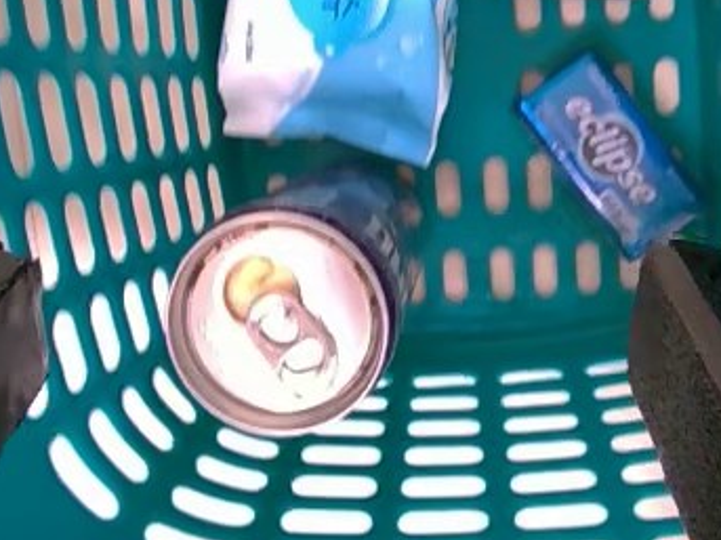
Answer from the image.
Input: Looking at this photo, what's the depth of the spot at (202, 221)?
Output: About 12.2 inches from the camera.
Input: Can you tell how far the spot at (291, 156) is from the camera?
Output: That's 13.3 inches.
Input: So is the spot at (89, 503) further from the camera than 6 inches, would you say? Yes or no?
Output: Yes.
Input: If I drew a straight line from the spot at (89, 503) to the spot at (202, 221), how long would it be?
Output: Estimated: 4.6 inches.
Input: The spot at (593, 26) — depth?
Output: Maybe 12.5 inches.
